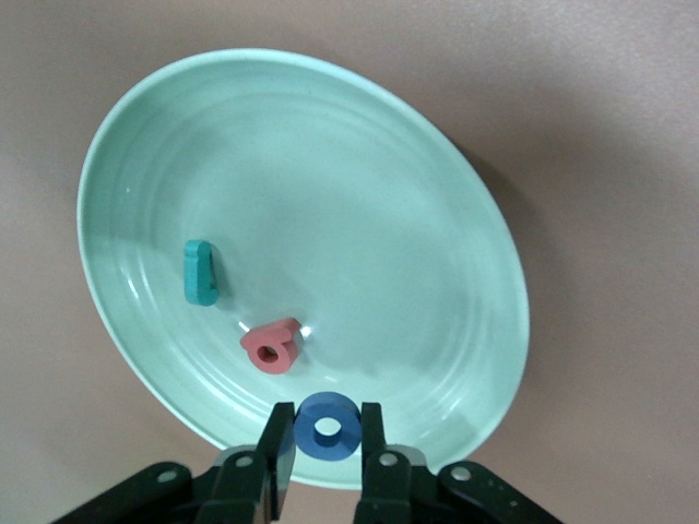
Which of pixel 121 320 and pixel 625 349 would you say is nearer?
pixel 625 349

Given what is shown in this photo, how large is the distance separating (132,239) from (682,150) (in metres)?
0.225

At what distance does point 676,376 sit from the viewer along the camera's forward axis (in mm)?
164

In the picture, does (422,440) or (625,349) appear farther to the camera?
(422,440)

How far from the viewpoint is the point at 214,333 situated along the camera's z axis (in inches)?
8.81

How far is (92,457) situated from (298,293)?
0.261 metres

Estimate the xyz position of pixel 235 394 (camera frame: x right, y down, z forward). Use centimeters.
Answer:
(-6.5, 7.0, 23.2)

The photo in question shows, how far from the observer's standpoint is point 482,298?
166 mm

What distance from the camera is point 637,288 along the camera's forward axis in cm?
15.5

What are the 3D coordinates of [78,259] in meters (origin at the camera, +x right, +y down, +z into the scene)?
(-0.156, -0.004, 0.238)

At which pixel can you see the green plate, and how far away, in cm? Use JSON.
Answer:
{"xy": [360, 198], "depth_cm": 16.9}

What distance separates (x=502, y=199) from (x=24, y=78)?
22.4 centimetres

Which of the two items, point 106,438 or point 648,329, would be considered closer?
point 648,329

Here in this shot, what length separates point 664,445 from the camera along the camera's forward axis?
178 millimetres

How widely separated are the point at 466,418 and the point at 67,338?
0.253 meters

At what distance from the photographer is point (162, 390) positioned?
22.6 centimetres

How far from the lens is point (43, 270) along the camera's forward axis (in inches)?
9.90

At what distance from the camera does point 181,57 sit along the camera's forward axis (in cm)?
17.1
